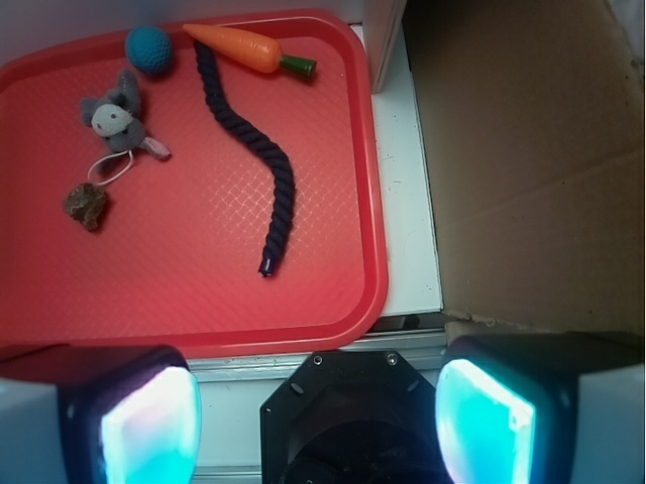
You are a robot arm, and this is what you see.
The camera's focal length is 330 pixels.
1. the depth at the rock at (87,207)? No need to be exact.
286 millimeters
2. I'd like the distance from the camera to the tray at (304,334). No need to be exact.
287 millimeters
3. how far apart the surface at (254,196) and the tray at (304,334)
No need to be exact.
131 millimeters
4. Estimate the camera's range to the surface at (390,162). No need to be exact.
306 millimeters
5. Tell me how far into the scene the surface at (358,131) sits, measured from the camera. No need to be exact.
299 millimeters
